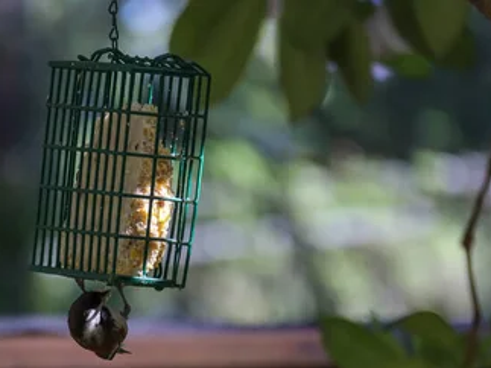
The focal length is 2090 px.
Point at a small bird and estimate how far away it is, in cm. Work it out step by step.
Position in the image: (99, 323)
Opposite edges: (76, 280), (114, 356)
Size in pixels = sqrt((114 - 76)**2 + (356 - 280)**2) = 85 px
True size ~ 5.3 cm
Distance = focal length * true size / size in pixels = 2090 * 5.3 / 85 = 130.3 cm
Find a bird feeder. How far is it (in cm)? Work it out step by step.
Position in the image: (120, 168)
Opposite edges: (108, 283), (111, 9)
Size in pixels = sqrt((111 - 108)**2 + (283 - 9)**2) = 274 px
True size ~ 19.4 cm
Distance = focal length * true size / size in pixels = 2090 * 19.4 / 274 = 148.0 cm
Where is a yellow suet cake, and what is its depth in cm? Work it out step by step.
Position in the image: (131, 206)
Opposite edges: (108, 274), (136, 102)
Size in pixels = sqrt((136 - 108)**2 + (274 - 102)**2) = 174 px
True size ~ 12.2 cm
Distance = focal length * true size / size in pixels = 2090 * 12.2 / 174 = 146.5 cm
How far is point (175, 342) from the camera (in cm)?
173.9
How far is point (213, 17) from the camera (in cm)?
151.6
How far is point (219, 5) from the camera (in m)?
1.511
